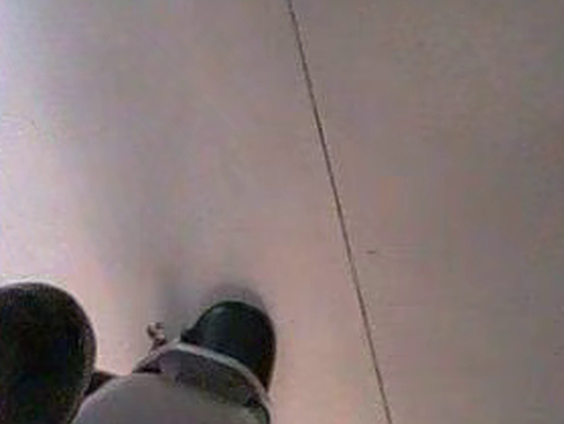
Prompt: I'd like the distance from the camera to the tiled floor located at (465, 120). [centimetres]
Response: I'd estimate 60.2 centimetres.

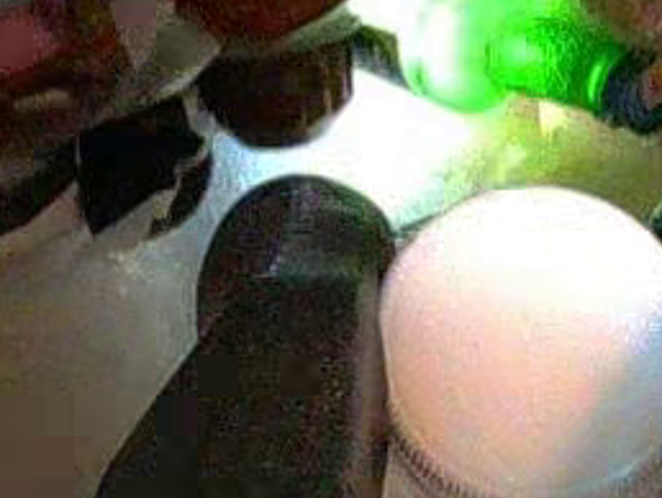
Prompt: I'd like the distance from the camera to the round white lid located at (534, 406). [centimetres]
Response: I'd estimate 7.8 centimetres.

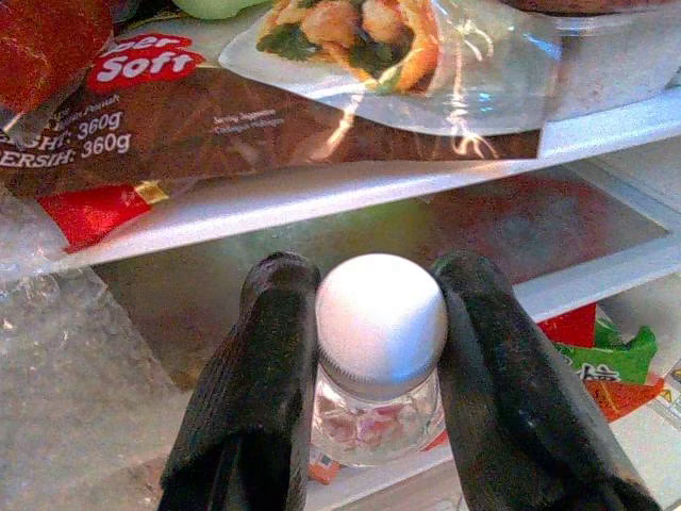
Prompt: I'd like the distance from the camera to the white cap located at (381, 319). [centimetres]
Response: I'd estimate 7.9 centimetres.

